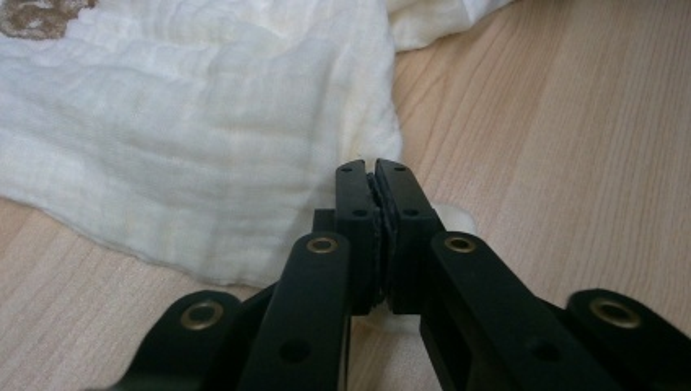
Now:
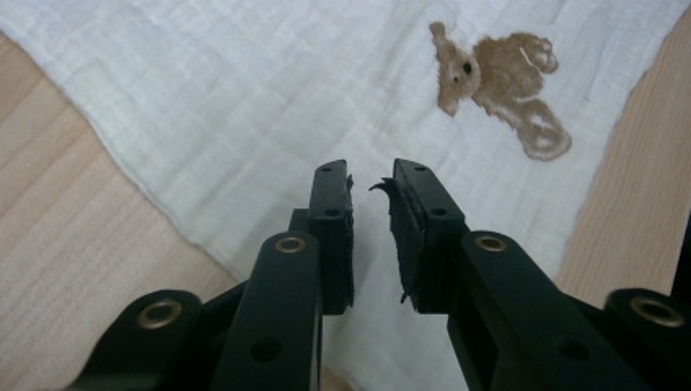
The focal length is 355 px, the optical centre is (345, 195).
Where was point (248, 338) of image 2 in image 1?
on the gripper
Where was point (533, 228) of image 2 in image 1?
hidden
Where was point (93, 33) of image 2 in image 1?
out of view
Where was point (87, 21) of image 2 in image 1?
out of view
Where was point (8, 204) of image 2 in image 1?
out of view
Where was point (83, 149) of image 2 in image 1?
out of view
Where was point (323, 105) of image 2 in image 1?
[249, 203]
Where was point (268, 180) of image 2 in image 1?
hidden
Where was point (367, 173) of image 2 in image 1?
hidden
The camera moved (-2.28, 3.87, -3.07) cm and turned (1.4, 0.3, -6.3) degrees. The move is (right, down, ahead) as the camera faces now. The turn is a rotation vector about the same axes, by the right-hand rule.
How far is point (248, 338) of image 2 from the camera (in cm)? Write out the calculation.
Same point in image 1: it moves with the camera, so can't triangulate
Depth by eye: about 5.4 cm
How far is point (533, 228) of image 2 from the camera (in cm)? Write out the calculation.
Same point in image 1: hidden, so can't triangulate
Depth by eye: about 14.1 cm
